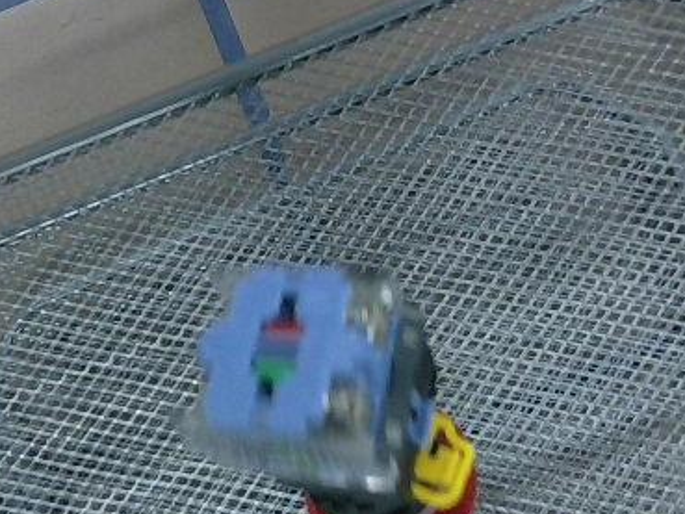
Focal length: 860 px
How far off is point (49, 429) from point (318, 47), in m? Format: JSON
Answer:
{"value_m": 0.204}
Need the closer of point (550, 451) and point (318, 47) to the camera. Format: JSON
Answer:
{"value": "point (318, 47)"}
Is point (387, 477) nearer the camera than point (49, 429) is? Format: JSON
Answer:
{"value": true}
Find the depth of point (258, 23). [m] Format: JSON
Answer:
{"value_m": 0.360}
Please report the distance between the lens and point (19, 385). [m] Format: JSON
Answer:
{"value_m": 0.338}
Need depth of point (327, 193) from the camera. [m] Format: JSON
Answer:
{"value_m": 0.346}
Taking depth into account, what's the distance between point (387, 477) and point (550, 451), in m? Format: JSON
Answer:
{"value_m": 0.136}
